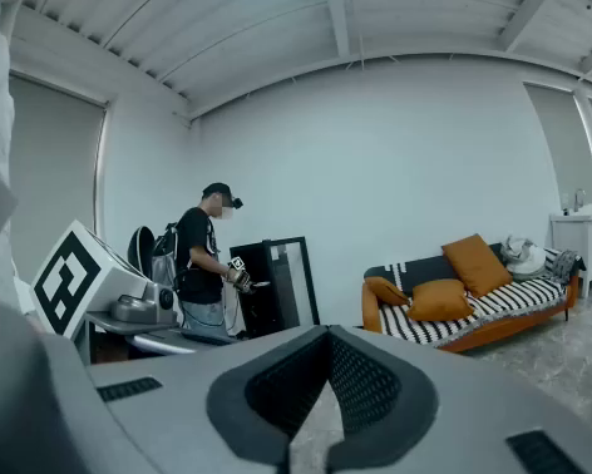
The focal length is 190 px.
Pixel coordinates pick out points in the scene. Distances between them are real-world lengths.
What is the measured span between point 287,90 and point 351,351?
2312 millimetres

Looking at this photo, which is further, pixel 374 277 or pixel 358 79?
pixel 358 79

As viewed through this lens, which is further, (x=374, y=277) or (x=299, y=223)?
(x=299, y=223)

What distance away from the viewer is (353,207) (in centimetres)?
159.5

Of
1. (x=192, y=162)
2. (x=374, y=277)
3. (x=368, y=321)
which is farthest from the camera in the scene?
(x=192, y=162)

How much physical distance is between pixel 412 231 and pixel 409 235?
0.133 ft

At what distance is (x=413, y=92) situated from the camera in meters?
1.350

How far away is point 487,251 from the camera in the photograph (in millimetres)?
1050

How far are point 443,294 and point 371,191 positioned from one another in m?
1.020

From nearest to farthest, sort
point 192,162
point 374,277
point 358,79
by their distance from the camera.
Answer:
point 374,277 → point 358,79 → point 192,162

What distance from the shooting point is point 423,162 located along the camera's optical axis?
1377 mm

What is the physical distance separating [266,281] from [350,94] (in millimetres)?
1931

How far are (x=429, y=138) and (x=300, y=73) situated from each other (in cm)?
145.9

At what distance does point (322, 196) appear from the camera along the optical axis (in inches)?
65.90

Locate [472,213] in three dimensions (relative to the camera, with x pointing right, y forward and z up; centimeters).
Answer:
(156.8, 124.9, 20.9)

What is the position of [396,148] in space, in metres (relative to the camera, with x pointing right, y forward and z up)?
(0.882, 1.446, 0.807)

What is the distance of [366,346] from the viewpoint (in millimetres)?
79

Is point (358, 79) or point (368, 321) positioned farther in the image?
point (358, 79)

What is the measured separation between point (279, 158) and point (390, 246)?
133.8 cm

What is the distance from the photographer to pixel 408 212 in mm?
1445

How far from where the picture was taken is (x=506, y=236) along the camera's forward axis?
1130 millimetres

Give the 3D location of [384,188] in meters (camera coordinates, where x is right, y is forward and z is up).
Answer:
(0.762, 1.502, 0.427)

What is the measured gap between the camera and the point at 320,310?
1.729 m
